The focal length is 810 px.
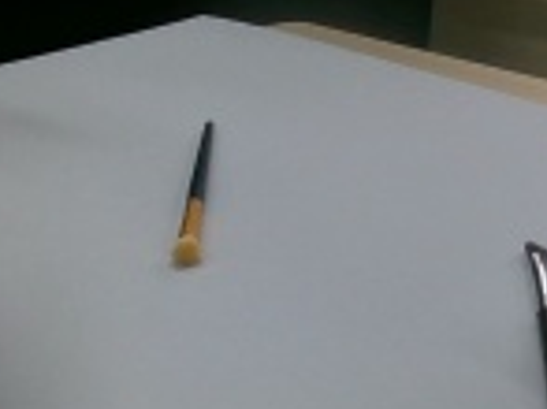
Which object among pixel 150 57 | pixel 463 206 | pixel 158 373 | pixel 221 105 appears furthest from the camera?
pixel 150 57

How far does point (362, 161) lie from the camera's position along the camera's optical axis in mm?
414

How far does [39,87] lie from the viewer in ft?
1.871

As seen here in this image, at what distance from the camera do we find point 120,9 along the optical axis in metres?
1.043

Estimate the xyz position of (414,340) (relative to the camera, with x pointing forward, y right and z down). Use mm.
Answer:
(273, 49, 47)

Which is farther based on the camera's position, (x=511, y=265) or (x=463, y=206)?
(x=463, y=206)

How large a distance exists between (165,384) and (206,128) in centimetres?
21.5

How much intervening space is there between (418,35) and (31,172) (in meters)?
1.152

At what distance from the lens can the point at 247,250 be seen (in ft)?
1.116

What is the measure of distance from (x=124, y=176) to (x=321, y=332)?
0.578 feet

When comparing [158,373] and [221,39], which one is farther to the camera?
[221,39]

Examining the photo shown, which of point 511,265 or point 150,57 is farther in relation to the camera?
point 150,57

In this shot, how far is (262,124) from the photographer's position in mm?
472

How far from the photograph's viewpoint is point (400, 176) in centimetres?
39.6

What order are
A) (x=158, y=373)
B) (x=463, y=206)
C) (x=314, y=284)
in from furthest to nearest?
(x=463, y=206)
(x=314, y=284)
(x=158, y=373)

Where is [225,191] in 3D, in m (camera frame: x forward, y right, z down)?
(0.396, -0.023, -0.006)

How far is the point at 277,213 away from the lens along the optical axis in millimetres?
369

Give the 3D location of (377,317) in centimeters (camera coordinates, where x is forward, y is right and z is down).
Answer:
(28.7, 3.8, 4.1)

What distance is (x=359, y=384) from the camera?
0.254 metres

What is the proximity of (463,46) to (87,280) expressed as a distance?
64.26 inches

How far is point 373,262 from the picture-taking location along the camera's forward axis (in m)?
0.324

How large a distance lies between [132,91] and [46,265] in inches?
8.97

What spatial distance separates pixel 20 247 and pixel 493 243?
0.664ft
